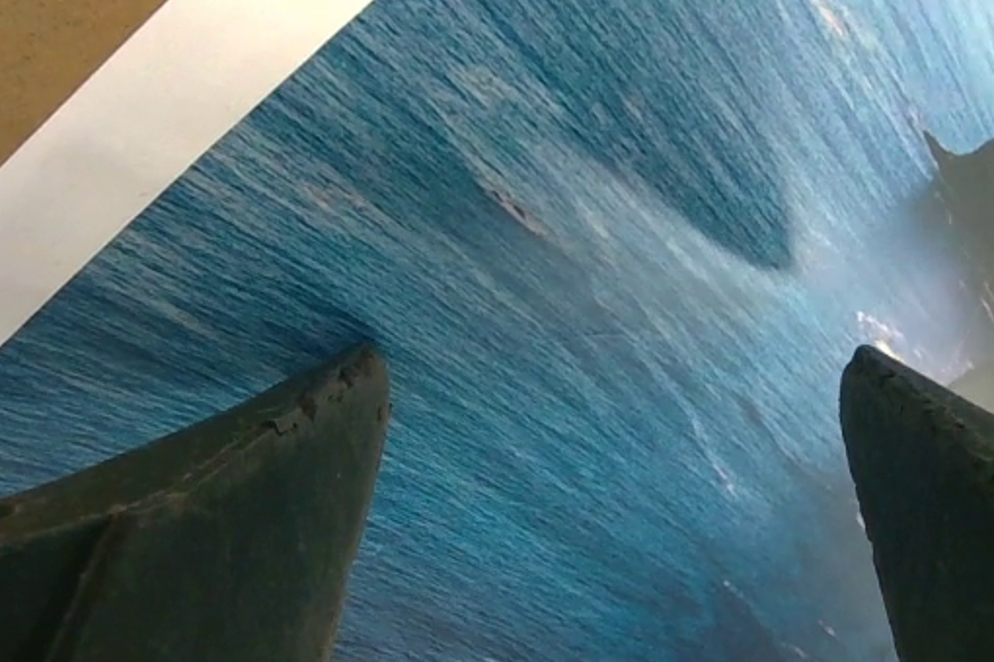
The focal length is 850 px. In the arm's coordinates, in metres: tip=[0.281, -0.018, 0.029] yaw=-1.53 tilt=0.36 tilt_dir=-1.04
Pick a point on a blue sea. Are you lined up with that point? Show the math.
Blue sea: pixel (568, 189)
Where the gripper would land: (593, 315)
Error right in the image ≈ -0.004 m
Error up in the image ≈ 0.029 m
Image right, in the arm's axes = (cos(yaw), sin(yaw)) = (cos(-1.53), sin(-1.53)) = (0.041, -0.999)
Image up, in the arm's axes = (-sin(yaw), cos(yaw)) = (0.999, 0.041)
Move = error right × image right + error up × image up = -0.004 × (0.041, -0.999) + 0.029 × (0.999, 0.041) = (0.029, 0.005) m
New position = tip + move = (0.281, -0.018) + (0.029, 0.005) = (0.310, -0.013) m
Length of the move = √(0.029² + 0.005²) = 0.029 m
Lined up (within 0.02 m)? 0.029 ≥ 0.02, so no
